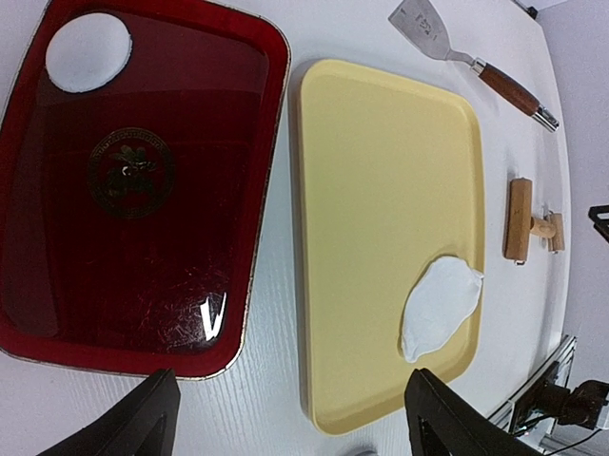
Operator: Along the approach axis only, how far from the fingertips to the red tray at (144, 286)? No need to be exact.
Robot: 0.09 m.
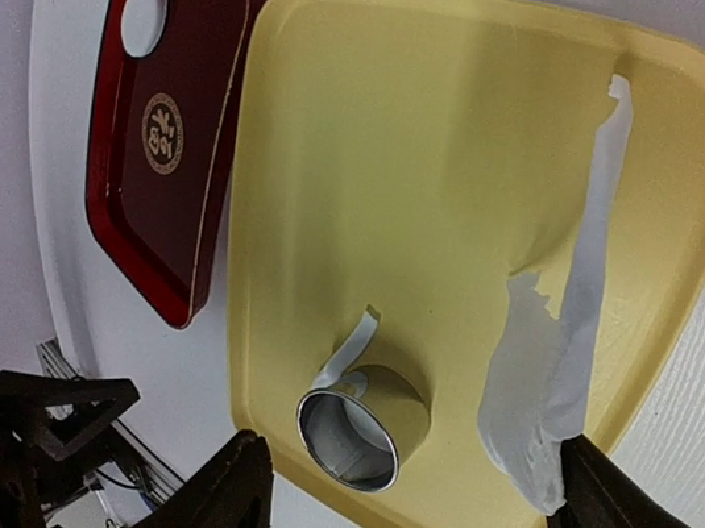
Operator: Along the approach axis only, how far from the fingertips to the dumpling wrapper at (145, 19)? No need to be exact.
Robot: 0.23 m.
